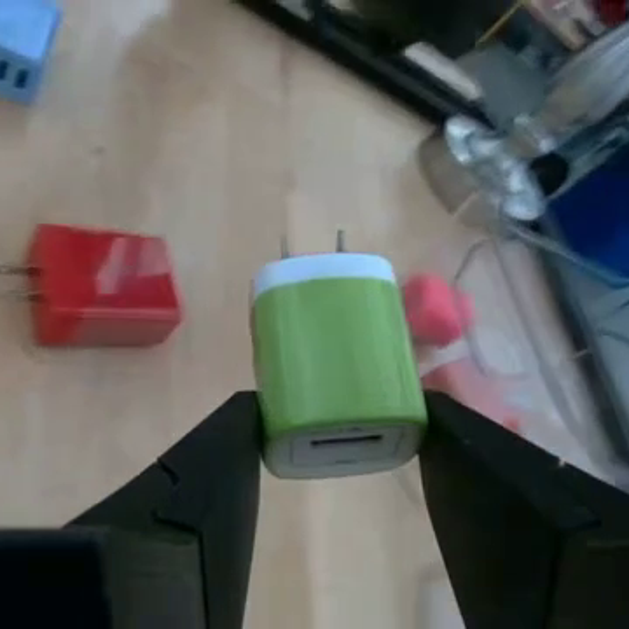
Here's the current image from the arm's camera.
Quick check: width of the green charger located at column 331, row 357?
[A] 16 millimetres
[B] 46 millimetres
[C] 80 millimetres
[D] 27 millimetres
[D]
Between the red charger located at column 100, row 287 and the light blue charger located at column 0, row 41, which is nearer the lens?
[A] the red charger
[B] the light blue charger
[A]
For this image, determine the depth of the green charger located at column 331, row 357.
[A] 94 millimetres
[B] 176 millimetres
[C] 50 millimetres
[A]
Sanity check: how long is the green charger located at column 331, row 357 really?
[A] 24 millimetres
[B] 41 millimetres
[B]
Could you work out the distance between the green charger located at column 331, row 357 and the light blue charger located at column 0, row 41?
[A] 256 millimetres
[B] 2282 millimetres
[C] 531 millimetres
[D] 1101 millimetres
[A]
